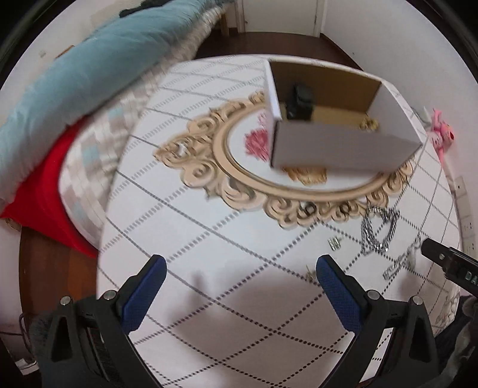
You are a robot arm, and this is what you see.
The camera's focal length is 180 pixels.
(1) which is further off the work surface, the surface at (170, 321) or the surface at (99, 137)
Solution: the surface at (99, 137)
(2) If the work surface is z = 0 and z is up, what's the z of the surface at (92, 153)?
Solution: 0.9 inches
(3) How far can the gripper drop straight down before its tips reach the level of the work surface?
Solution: 1.5 inches
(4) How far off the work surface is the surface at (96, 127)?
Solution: 1.2 inches
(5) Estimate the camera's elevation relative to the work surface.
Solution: 6.7 inches
